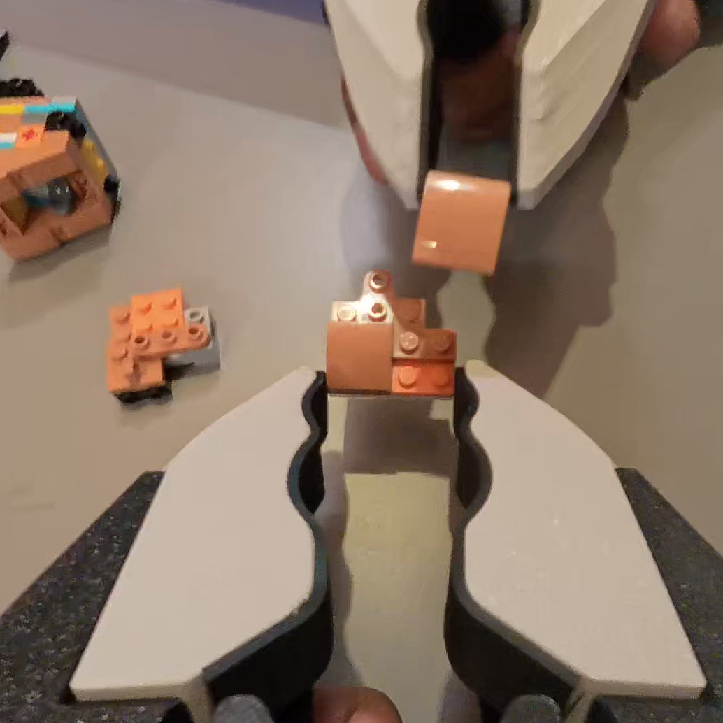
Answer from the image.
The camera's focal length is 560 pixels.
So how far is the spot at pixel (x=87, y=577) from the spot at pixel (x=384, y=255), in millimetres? About 153 millimeters.
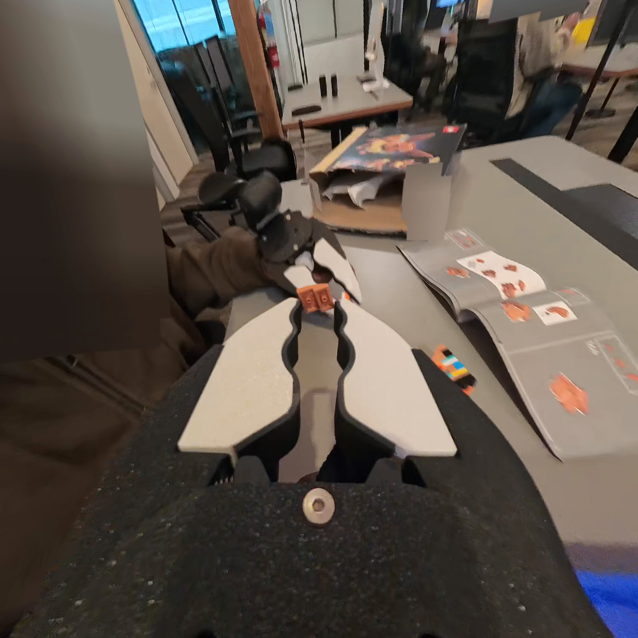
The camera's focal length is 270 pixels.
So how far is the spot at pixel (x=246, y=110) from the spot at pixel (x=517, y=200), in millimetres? About 4091 millimeters.
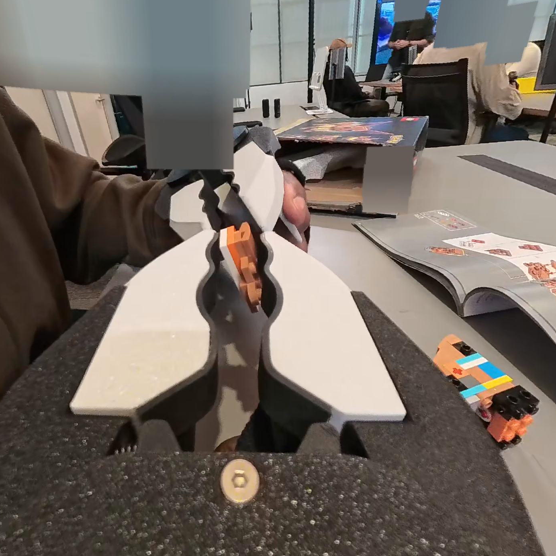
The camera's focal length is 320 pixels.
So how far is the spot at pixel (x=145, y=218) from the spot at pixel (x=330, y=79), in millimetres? About 3990 millimeters.
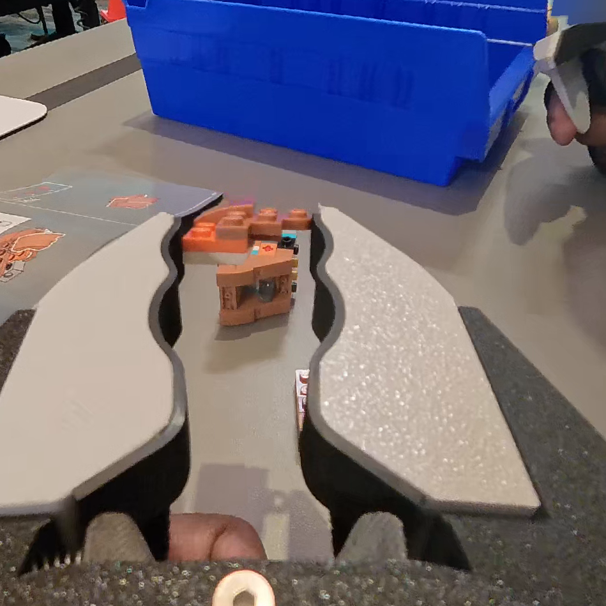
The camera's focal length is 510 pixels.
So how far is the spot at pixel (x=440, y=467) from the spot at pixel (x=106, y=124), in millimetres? About 441 millimeters.
